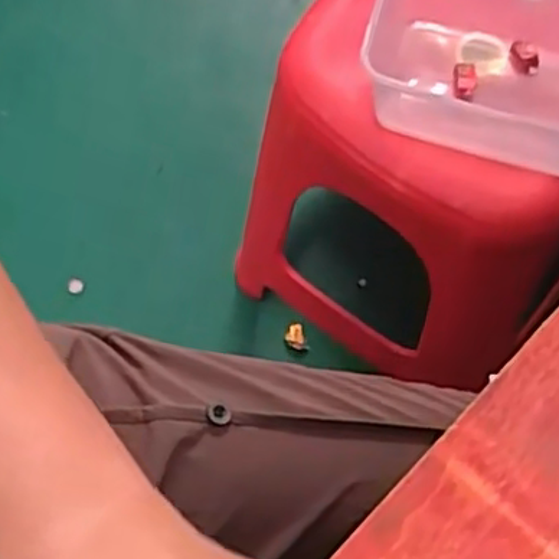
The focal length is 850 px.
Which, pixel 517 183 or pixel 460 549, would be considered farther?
pixel 517 183

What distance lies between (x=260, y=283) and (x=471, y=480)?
0.707m

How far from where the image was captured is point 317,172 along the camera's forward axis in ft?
2.561

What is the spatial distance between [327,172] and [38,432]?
555mm

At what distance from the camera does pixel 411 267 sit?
1015 mm

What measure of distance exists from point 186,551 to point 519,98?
0.606 m

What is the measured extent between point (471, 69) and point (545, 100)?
2.73 inches

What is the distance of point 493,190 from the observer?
0.708m

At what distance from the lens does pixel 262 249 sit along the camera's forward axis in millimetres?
949

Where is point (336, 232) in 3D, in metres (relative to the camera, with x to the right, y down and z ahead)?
(0.071, -0.054, 1.064)

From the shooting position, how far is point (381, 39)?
0.768m

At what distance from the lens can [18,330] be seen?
0.269 metres

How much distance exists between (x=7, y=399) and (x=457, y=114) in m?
0.493

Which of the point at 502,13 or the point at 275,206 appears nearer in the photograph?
the point at 502,13

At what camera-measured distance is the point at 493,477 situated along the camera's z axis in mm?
294

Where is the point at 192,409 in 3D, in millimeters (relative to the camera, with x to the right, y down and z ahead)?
(-44, 67, 433)

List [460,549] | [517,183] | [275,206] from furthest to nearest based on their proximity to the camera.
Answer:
[275,206]
[517,183]
[460,549]

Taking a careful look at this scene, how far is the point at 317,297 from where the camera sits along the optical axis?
93.9 centimetres

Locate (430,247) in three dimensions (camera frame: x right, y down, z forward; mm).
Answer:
(134, -27, 763)

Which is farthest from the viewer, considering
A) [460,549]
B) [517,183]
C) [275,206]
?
[275,206]

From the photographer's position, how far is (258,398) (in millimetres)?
453

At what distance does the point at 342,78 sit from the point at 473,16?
0.415 ft
